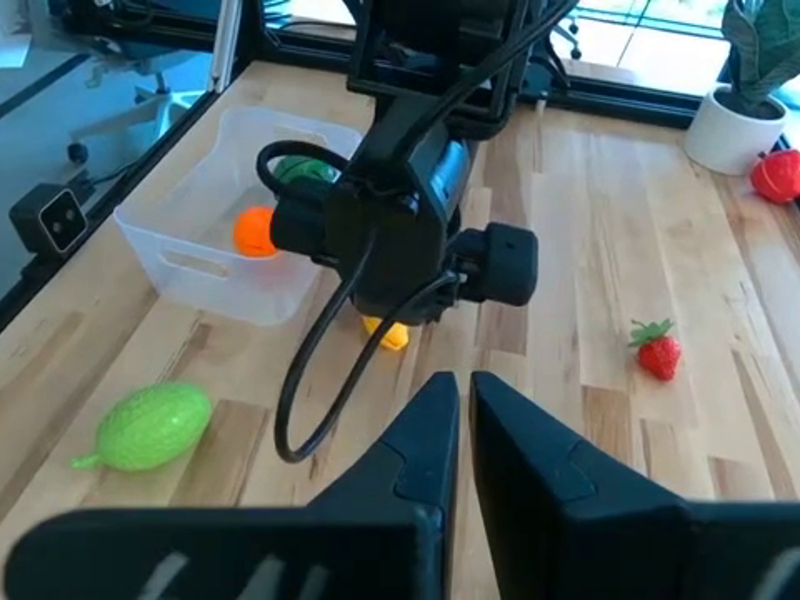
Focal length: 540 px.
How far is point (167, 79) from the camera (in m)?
1.754
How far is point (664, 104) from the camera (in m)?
0.763
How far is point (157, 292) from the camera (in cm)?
44.9
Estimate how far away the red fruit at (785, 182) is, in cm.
61.4
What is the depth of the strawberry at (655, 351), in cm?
43.0
